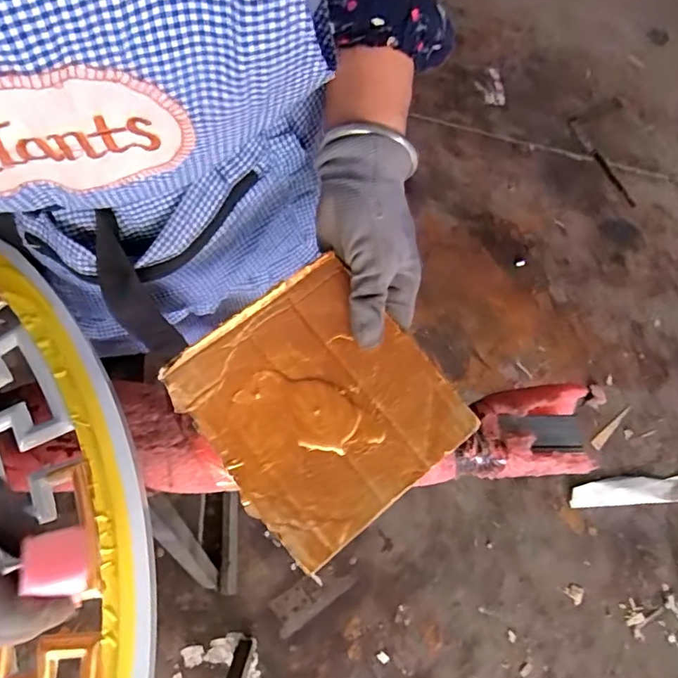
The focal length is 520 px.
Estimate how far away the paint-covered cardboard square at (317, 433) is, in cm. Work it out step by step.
Endpoints: (231, 318), (391, 507)
Real size ≈ 16.4 cm
Apparent size = √((391 − 231)² + (507 − 318)²) = 248 px
Distance from the camera = focal length × real size ÷ apparent size = 520 × 16.4 ÷ 248 = 34.4 cm
